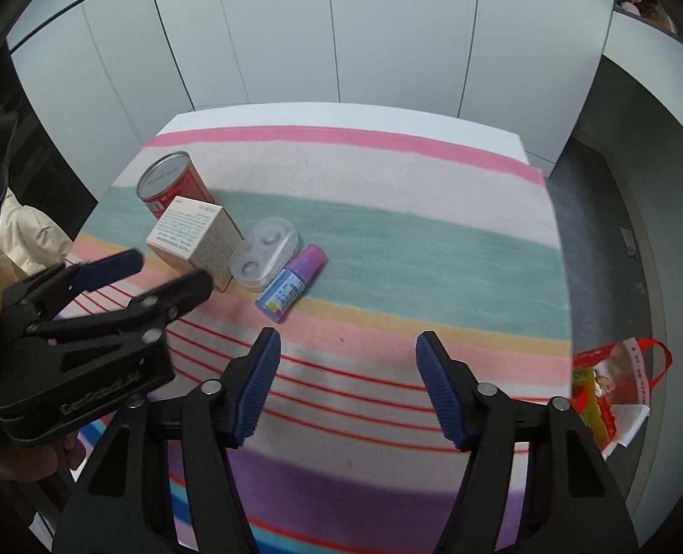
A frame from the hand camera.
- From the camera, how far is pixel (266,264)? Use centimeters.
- Roughly 18.5 cm from the viewpoint.
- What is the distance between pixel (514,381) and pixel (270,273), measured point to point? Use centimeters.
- Looks like 18.1 cm.
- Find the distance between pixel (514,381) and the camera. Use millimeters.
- It's about 145 mm away.
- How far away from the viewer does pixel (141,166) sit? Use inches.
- 11.4 in.
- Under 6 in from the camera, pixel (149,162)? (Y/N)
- N
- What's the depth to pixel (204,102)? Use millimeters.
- The camera is 1116 mm from pixel (204,102).
